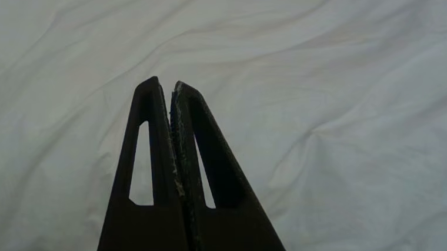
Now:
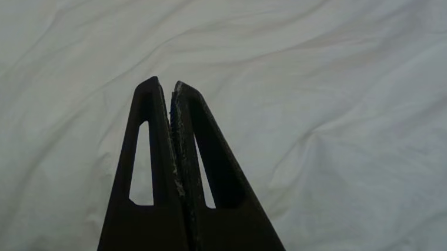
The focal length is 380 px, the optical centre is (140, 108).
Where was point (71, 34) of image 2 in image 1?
[71, 34]
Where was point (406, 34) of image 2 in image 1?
[406, 34]
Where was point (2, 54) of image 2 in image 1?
[2, 54]
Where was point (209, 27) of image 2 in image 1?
[209, 27]
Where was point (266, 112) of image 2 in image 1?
[266, 112]
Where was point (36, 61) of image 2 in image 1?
[36, 61]
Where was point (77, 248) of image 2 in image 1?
[77, 248]
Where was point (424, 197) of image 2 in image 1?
[425, 197]
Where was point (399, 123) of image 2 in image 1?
[399, 123]
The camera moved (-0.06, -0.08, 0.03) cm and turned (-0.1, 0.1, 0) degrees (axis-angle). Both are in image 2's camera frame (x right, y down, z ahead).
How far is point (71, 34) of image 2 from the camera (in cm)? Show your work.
Match in image 1: (71, 34)
Lens distortion: small
Corrected for the turn = (71, 34) rotated by (0.1, -0.1, 0) degrees = (70, 33)
Parallax in x = 70 − 71 = -1 px, too small to triangulate
Estimated depth ≈ 46.4 cm
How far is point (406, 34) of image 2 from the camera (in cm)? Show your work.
Match in image 1: (406, 34)
Lens distortion: small
Corrected for the turn = (406, 34) rotated by (0.1, -0.1, 0) degrees = (405, 33)
Parallax in x = 405 − 406 = -1 px, too small to triangulate
Estimated depth ≈ 46.8 cm
